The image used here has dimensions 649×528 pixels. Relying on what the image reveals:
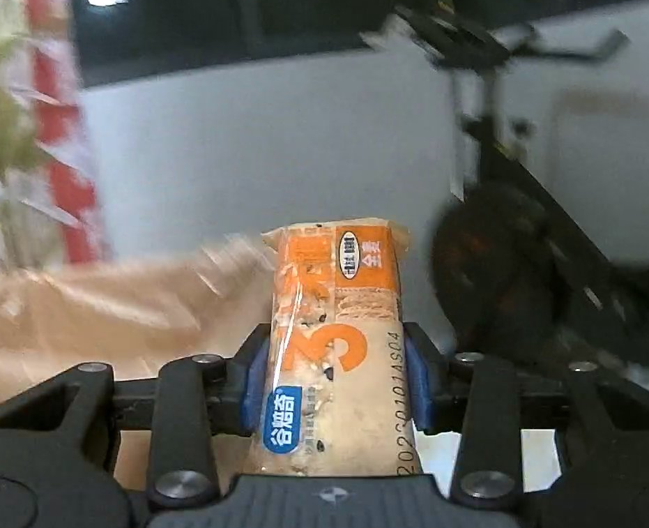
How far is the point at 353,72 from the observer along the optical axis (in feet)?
4.860

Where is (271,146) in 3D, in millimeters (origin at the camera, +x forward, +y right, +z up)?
(1389, -146, 318)

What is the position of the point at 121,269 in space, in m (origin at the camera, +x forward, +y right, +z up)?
(0.424, -0.174, -0.007)

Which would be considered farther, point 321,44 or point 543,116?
point 321,44

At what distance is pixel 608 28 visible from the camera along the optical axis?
1085 millimetres

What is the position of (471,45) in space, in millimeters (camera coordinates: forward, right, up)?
(1156, 361, 529)

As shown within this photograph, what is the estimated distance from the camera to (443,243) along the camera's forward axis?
1.498 m

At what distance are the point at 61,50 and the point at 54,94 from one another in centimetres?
8.9

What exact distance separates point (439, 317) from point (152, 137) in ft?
3.456

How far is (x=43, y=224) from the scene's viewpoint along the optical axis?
803 millimetres

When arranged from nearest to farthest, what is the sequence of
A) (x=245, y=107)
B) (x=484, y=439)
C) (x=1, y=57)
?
(x=484, y=439), (x=1, y=57), (x=245, y=107)

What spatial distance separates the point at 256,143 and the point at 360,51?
17.86 inches

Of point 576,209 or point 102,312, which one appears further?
point 576,209

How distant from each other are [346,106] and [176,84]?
0.511 meters

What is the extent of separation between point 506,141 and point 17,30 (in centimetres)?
113.8

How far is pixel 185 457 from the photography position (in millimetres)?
66

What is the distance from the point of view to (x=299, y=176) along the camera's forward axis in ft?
4.726

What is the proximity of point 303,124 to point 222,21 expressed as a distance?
41.3 cm

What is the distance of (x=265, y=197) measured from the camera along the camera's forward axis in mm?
1397

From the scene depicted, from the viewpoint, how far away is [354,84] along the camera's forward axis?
1.489 m

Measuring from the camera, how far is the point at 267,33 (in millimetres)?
1455

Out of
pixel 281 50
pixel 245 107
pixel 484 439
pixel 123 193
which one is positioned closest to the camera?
pixel 484 439
